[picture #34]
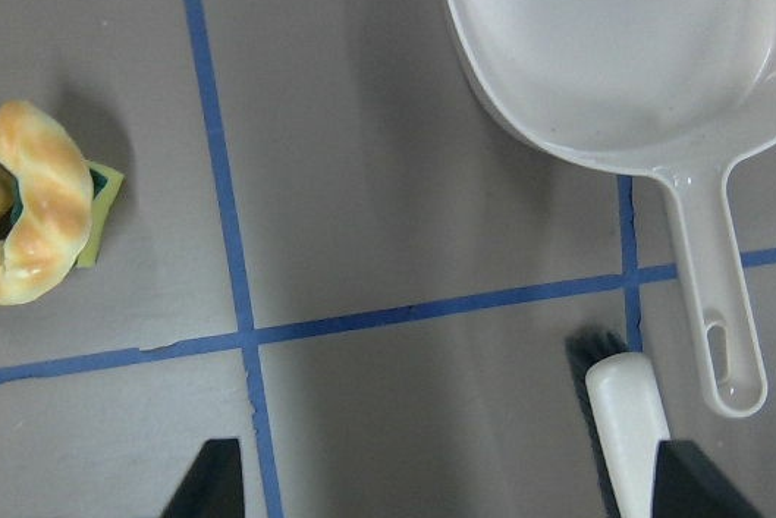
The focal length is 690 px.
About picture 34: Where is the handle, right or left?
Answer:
right
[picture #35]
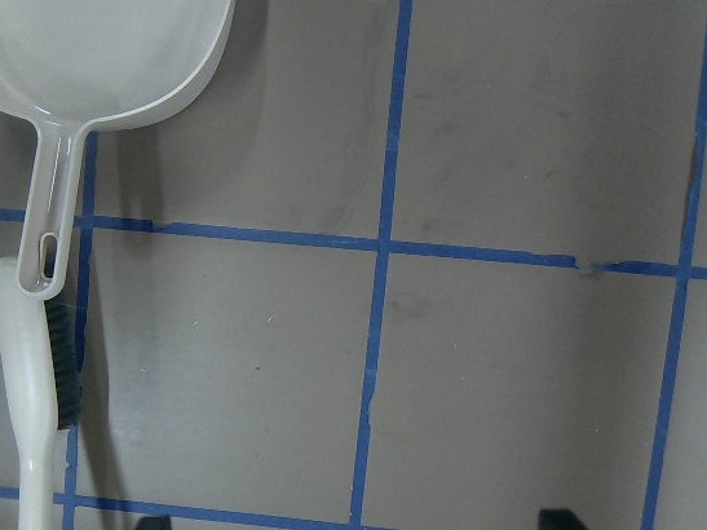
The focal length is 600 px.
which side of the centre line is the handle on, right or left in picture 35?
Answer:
left
